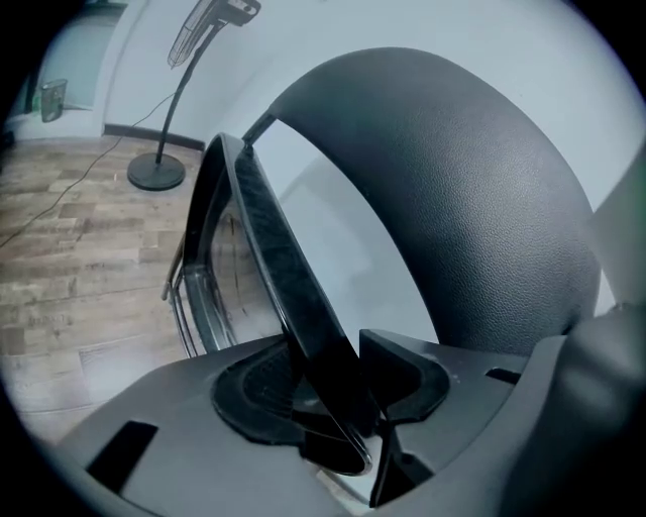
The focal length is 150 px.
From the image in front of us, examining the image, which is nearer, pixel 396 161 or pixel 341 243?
pixel 396 161

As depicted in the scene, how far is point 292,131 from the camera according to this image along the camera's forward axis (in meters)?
0.354

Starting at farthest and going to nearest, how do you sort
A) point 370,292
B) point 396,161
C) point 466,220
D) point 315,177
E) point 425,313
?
1. point 315,177
2. point 370,292
3. point 425,313
4. point 396,161
5. point 466,220

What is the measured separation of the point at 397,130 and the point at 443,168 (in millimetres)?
87

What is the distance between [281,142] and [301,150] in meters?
0.111

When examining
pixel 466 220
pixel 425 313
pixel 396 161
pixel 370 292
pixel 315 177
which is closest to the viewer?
pixel 466 220

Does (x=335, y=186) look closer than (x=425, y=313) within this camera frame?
No

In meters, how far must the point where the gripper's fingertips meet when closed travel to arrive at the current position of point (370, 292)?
0.168

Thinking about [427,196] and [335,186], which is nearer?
[427,196]

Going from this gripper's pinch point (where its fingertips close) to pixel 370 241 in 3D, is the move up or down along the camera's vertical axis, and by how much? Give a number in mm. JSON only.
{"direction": "up", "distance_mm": 83}

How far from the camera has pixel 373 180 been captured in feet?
0.654

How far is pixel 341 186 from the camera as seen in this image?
0.924 feet

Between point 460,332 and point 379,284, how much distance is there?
14.4cm

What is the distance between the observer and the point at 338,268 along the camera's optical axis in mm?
296

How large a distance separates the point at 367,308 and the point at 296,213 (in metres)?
0.261

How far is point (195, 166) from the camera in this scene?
89.2cm

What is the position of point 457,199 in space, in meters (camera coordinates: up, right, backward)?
(0.073, 0.161, -0.147)

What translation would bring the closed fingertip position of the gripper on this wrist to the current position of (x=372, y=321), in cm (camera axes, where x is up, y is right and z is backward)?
(-6.1, 7.6, -15.1)

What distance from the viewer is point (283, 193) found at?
1.227ft

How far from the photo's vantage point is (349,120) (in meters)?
0.200

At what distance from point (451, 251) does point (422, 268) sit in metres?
0.041

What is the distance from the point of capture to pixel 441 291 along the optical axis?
16.1 centimetres

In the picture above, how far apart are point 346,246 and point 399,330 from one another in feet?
0.582

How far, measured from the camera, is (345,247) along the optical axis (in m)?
0.285

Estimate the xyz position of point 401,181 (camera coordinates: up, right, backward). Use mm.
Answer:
(103, 99, -179)

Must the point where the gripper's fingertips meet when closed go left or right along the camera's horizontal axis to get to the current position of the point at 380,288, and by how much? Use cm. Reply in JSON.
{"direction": "right", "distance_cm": 8.4}

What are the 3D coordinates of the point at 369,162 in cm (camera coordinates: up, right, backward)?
(14.0, 6.2, -19.5)
